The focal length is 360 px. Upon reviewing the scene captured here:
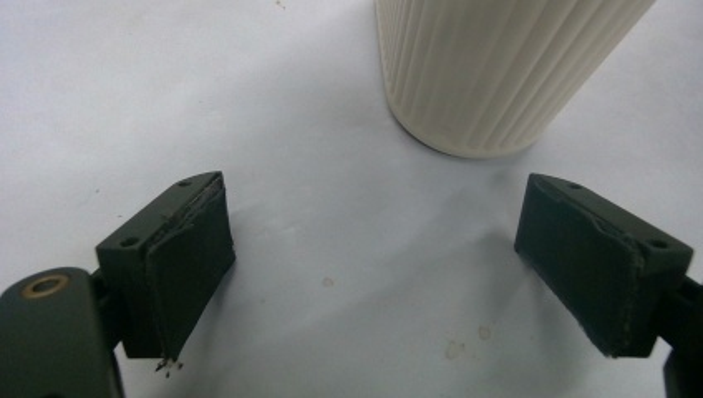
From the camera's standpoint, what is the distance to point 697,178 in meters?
0.119

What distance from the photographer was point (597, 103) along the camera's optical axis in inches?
5.13

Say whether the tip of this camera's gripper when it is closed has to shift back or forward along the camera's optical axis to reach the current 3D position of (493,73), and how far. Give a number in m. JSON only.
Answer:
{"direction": "back", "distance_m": 0.021}

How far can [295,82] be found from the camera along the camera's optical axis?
13.0cm

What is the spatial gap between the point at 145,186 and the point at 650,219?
0.159 m

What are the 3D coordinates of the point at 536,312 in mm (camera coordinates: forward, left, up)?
(101, -52, -32)

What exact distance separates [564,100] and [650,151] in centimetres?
5.0

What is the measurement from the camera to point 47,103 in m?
0.123

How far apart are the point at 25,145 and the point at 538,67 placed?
6.06 inches

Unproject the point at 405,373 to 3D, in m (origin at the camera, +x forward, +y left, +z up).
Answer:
(0.094, -0.014, -0.046)

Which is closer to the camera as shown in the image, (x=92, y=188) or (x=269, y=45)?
(x=92, y=188)

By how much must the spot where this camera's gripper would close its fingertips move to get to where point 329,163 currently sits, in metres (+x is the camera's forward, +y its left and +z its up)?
(0.010, 0.012, 0.007)

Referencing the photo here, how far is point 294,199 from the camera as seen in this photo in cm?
11.2

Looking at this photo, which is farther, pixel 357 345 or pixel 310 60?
pixel 310 60

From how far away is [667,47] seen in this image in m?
0.142

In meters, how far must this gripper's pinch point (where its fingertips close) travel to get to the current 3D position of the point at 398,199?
0.012

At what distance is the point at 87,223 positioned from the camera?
0.107 metres

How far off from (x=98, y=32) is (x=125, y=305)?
12.5 cm

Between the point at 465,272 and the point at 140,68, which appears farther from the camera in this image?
the point at 140,68

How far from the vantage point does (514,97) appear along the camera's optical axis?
0.093 m

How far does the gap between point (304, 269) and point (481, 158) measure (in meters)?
0.068

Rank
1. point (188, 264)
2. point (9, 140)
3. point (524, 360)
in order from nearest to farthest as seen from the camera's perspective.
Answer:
point (188, 264)
point (524, 360)
point (9, 140)

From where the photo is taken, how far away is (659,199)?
11.6cm

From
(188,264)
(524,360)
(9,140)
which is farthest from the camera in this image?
(9,140)

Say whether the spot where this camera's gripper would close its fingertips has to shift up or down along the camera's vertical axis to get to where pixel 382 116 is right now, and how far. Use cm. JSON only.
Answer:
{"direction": "up", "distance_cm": 2.4}

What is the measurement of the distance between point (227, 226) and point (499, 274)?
77mm

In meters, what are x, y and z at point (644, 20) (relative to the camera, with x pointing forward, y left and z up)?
(0.148, -0.121, 0.074)
